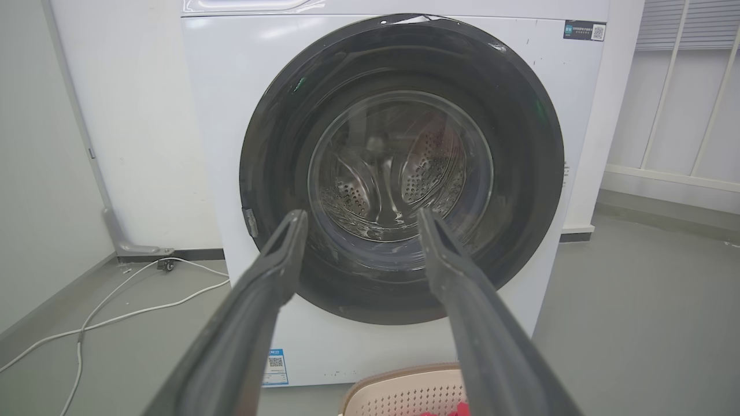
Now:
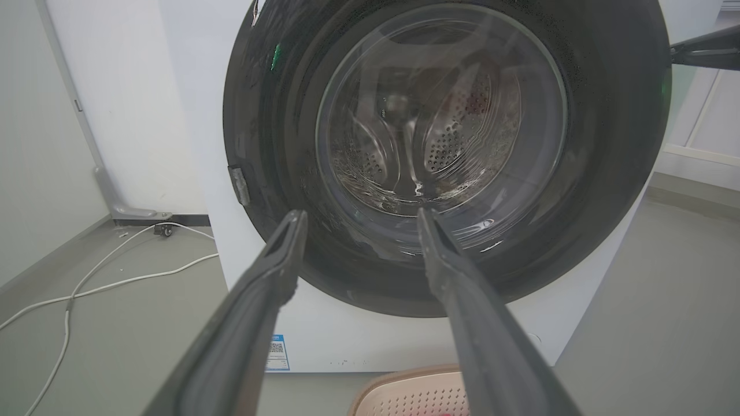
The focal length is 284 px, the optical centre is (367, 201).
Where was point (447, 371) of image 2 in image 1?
[423, 371]
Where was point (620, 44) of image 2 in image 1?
[520, 111]
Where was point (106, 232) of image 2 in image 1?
[111, 269]
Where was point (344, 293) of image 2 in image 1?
[334, 306]
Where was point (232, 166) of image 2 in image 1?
[245, 207]
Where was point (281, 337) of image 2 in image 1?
[280, 351]
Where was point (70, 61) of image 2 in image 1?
[87, 115]
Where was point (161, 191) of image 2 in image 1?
[165, 229]
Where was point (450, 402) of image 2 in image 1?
[429, 401]
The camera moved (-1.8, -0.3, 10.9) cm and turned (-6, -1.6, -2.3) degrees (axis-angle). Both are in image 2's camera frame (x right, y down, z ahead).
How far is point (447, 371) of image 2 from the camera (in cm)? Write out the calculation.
Same point in image 1: (423, 371)
Lens distortion: small
Corrected for the turn = (423, 371) rotated by (6, 1.6, 2.3) degrees = (422, 336)
Shift in y = 336 − 371 = -35 px
Pixels from centre = 336 − 201 = 135 px
Depth = (focal length × move down − pixels from centre × move ahead) / shift = (284 × (-0.3) − 135 × 10.9) / (-35) = (-85.2 − 1471.5) / (-35) = -1556.7 / (-35) = 44.5 cm
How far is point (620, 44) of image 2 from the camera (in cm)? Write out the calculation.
Same point in image 1: (520, 111)
Lens distortion: too large to triangulate
Depth by eye ≈ 26.5 cm
